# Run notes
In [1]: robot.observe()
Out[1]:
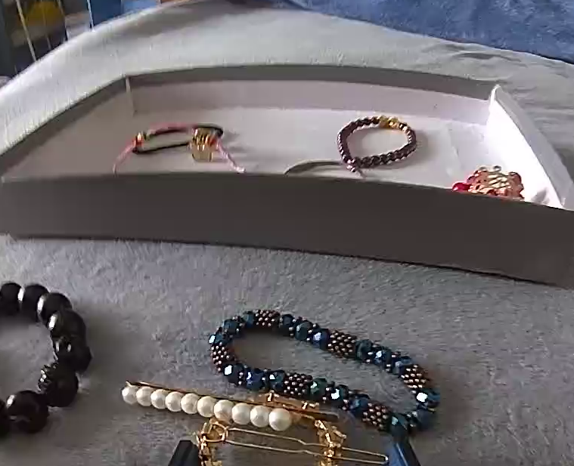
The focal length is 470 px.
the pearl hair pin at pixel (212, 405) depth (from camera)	12.4 cm.
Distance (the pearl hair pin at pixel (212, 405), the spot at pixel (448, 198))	11.1 cm.
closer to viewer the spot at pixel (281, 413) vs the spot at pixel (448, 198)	The spot at pixel (281, 413).
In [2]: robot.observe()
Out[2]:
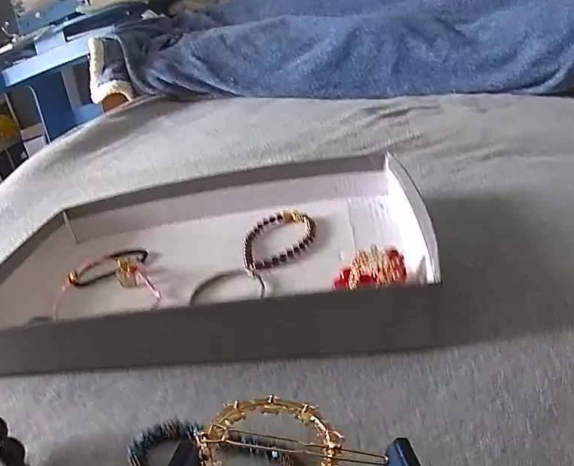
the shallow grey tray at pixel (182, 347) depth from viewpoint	21.3 cm.
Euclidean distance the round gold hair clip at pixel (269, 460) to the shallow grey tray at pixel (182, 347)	7.5 cm.
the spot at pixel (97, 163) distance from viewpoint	69.6 cm.
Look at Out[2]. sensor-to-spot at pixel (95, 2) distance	123.6 cm.
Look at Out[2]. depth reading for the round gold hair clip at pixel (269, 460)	16.1 cm.
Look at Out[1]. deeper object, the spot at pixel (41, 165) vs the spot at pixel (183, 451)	The spot at pixel (41, 165).
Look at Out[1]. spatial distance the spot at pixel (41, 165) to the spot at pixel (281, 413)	23.2 cm.
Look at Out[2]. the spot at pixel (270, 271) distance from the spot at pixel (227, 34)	93.9 cm.
